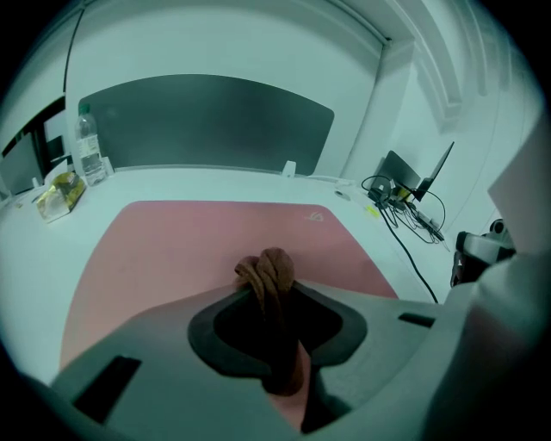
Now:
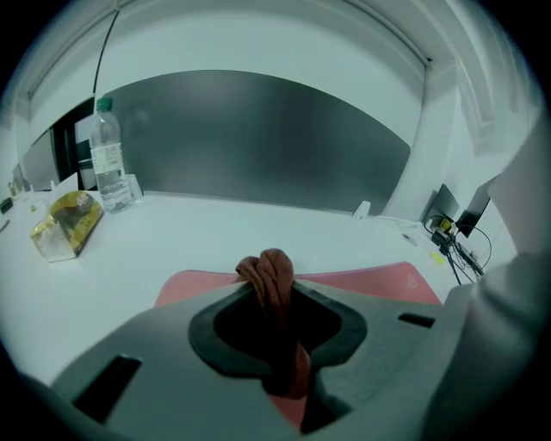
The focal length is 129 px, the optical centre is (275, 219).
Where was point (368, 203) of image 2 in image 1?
[294, 163]
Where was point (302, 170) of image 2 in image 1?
[226, 138]
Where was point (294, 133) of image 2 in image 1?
[216, 112]
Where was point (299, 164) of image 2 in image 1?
[222, 133]
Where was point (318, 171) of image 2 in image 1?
[239, 138]
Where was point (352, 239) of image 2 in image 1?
[268, 187]
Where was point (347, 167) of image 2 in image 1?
[265, 132]
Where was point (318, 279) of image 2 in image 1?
[218, 203]
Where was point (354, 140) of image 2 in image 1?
[267, 110]
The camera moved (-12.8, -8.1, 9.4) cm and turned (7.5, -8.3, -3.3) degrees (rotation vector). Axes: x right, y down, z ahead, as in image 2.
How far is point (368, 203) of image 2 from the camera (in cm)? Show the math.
Match in image 1: (294, 163)
Lens distortion: too large to triangulate
Estimated depth ≈ 32.2 cm
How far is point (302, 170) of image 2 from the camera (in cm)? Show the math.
Match in image 1: (226, 138)
Lens distortion: too large to triangulate
Estimated depth ≈ 25.2 cm
